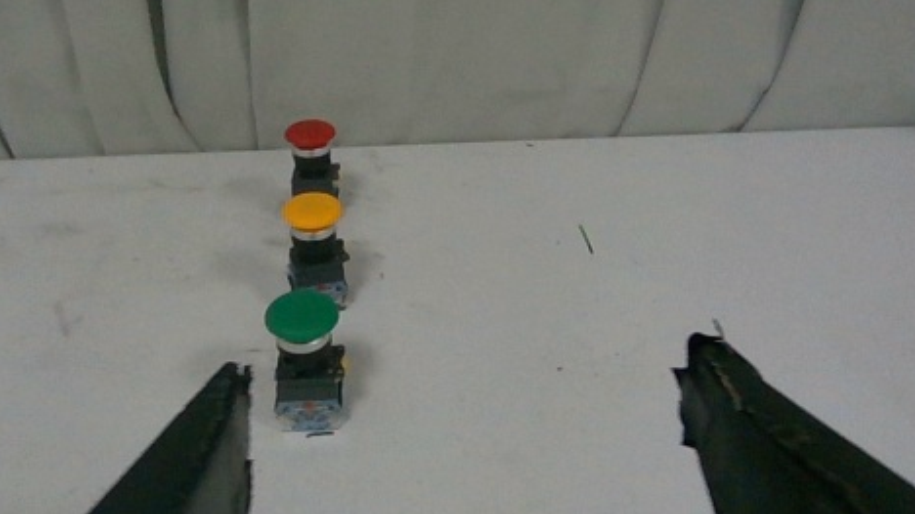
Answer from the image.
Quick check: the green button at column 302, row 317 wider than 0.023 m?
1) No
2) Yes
2)

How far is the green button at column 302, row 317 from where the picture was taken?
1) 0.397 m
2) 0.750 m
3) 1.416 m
1)

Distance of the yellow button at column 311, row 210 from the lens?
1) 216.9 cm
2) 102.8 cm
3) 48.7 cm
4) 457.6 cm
3)

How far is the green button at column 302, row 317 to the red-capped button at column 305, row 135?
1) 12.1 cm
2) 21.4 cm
2)

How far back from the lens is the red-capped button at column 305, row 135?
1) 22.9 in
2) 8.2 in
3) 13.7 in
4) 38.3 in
1)

